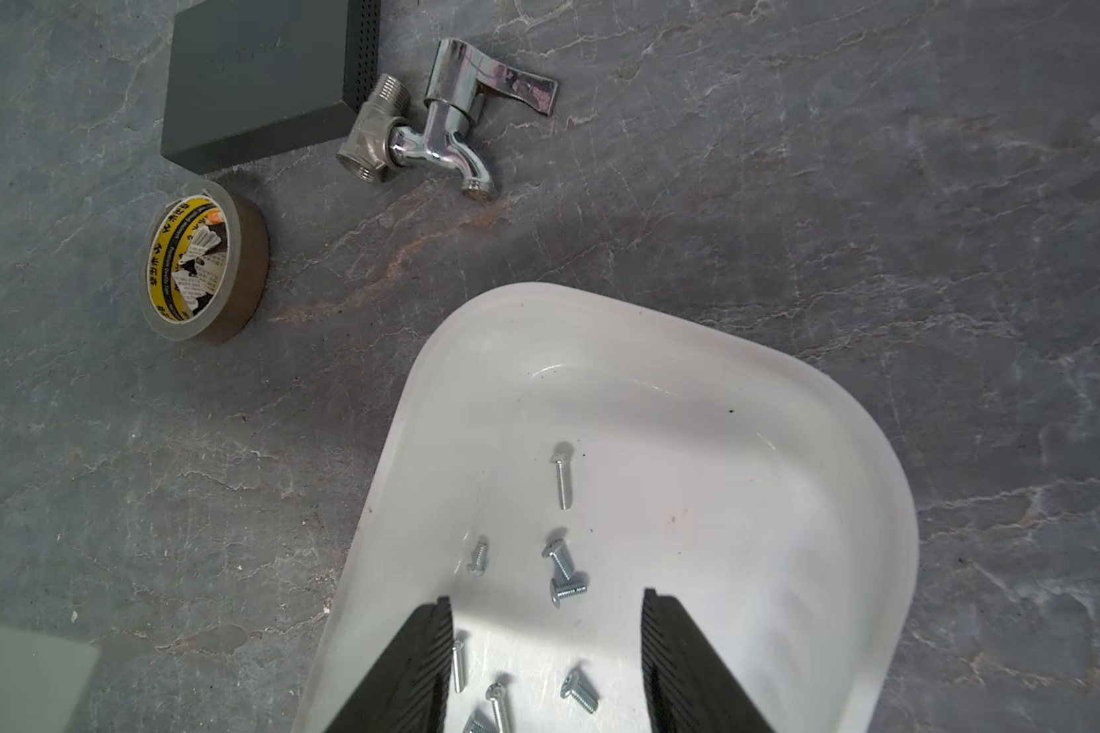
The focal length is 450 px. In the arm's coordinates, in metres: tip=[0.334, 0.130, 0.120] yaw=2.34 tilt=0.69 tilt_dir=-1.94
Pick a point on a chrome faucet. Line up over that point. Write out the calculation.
Chrome faucet: pixel (385, 144)
Going straight down, the gripper lands at: (628, 546)
Offset right in the picture ≈ -0.122 m
Offset up in the picture ≈ 0.190 m
Picture right, in the arm's axes = (cos(yaw), sin(yaw)) = (cos(2.34), sin(2.34)) = (-0.696, 0.718)
Picture up, in the arm's axes = (-sin(yaw), cos(yaw)) = (-0.718, -0.696)
Move = offset right * picture right + offset up * picture up = -0.122 * (-0.696, 0.718) + 0.190 * (-0.718, -0.696) = (-0.052, -0.220) m
Target = tip + move = (0.334, 0.130) + (-0.052, -0.220) = (0.282, -0.090) m
Distance to move = sqrt((-0.052)^2 + (-0.220)^2) = 0.226 m
Already lined up (within 0.02 m)? 0.226 >= 0.02, so no
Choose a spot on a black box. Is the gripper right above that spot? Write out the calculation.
Black box: pixel (271, 73)
Going straight down, the gripper lands at: (628, 546)
Offset right in the picture ≈ -0.211 m
Offset up in the picture ≈ 0.255 m
Picture right, in the arm's axes = (cos(yaw), sin(yaw)) = (cos(2.34), sin(2.34)) = (-0.696, 0.718)
Picture up, in the arm's axes = (-sin(yaw), cos(yaw)) = (-0.718, -0.696)
Move = offset right * picture right + offset up * picture up = -0.211 * (-0.696, 0.718) + 0.255 * (-0.718, -0.696) = (-0.036, -0.329) m
Target = tip + move = (0.334, 0.130) + (-0.036, -0.329) = (0.298, -0.199) m
Distance to move = sqrt((-0.036)^2 + (-0.329)^2) = 0.331 m
Lined up (within 0.02 m)? 0.331 >= 0.02, so no
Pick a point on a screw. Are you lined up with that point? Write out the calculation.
Screw: pixel (496, 692)
Going straight down, the gripper lands at: (628, 546)
Offset right in the picture ≈ -0.062 m
Offset up in the picture ≈ -0.065 m
Picture right, in the arm's axes = (cos(yaw), sin(yaw)) = (cos(2.34), sin(2.34)) = (-0.696, 0.718)
Picture up, in the arm's axes = (-sin(yaw), cos(yaw)) = (-0.718, -0.696)
Move = offset right * picture right + offset up * picture up = -0.062 * (-0.696, 0.718) + (-0.065) * (-0.718, -0.696) = (0.090, 0.001) m
Target = tip + move = (0.334, 0.130) + (0.090, 0.001) = (0.424, 0.131) m
Distance to move = sqrt(0.090^2 + 0.001^2) = 0.090 m
Lined up (within 0.02 m)? 0.090 >= 0.02, so no
